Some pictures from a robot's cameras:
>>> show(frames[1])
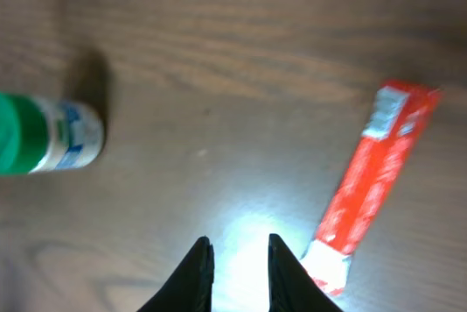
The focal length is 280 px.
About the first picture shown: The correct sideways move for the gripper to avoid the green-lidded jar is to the right.
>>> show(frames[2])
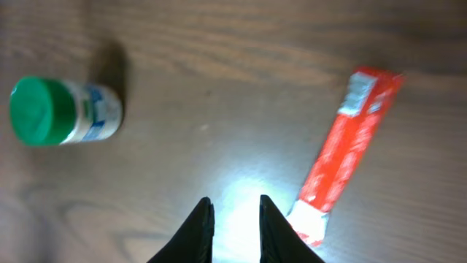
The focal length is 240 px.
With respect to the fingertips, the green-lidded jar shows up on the left side of the frame.
